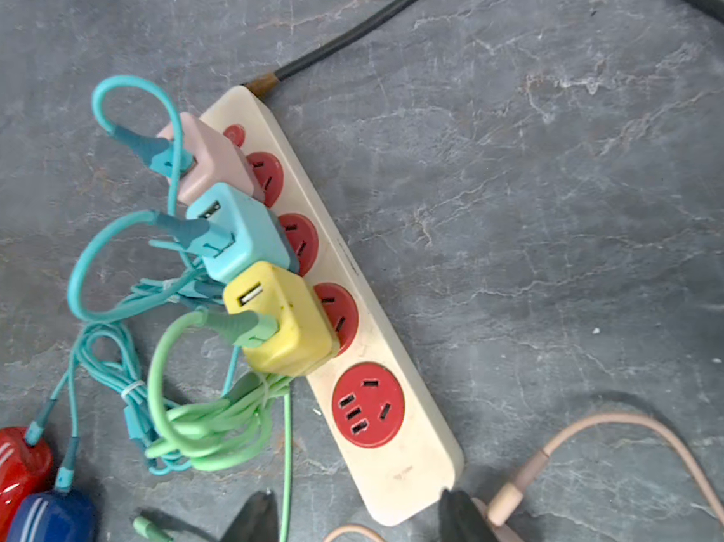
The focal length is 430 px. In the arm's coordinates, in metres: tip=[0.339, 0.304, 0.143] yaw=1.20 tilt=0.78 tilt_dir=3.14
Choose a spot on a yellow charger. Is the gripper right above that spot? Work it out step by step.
Yellow charger: at (271, 291)
Where the gripper would land: (439, 452)
Error right in the image ≈ -0.058 m
Error up in the image ≈ 0.061 m
Image right, in the arm's axes = (cos(yaw), sin(yaw)) = (cos(1.20), sin(1.20)) = (0.362, 0.932)
Image up, in the arm's axes = (-sin(yaw), cos(yaw)) = (-0.932, 0.362)
Move = error right · image right + error up · image up = -0.058 · (0.362, 0.932) + 0.061 · (-0.932, 0.362) = (-0.078, -0.032) m
Target = tip + move = (0.339, 0.304) + (-0.078, -0.032) = (0.261, 0.272) m
Distance to move = √((-0.078)² + (-0.032)²) = 0.084 m
Lined up (within 0.02 m)? 0.084 ≥ 0.02, so no
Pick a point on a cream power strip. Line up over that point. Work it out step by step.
Cream power strip: at (390, 428)
Where the gripper would land: (439, 452)
Error right in the image ≈ -0.023 m
Error up in the image ≈ 0.008 m
Image right, in the arm's axes = (cos(yaw), sin(yaw)) = (cos(1.20), sin(1.20)) = (0.362, 0.932)
Image up, in the arm's axes = (-sin(yaw), cos(yaw)) = (-0.932, 0.362)
Move = error right · image right + error up · image up = -0.023 · (0.362, 0.932) + 0.008 · (-0.932, 0.362) = (-0.016, -0.019) m
Target = tip + move = (0.339, 0.304) + (-0.016, -0.019) = (0.323, 0.285) m
Distance to move = √((-0.016)² + (-0.019)²) = 0.025 m
Lined up before the move (within 0.02 m)? 0.025 ≥ 0.02, so no
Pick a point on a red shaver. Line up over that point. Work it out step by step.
Red shaver: at (9, 471)
Where the gripper would land: (439, 452)
Error right in the image ≈ -0.287 m
Error up in the image ≈ -0.025 m
Image right, in the arm's axes = (cos(yaw), sin(yaw)) = (cos(1.20), sin(1.20)) = (0.362, 0.932)
Image up, in the arm's axes = (-sin(yaw), cos(yaw)) = (-0.932, 0.362)
Move = error right · image right + error up · image up = -0.287 · (0.362, 0.932) + (-0.025) · (-0.932, 0.362) = (-0.081, -0.277) m
Target = tip + move = (0.339, 0.304) + (-0.081, -0.277) = (0.258, 0.027) m
Distance to move = √((-0.081)² + (-0.277)²) = 0.289 m
Lined up before the move (within 0.02 m)? 0.289 ≥ 0.02, so no
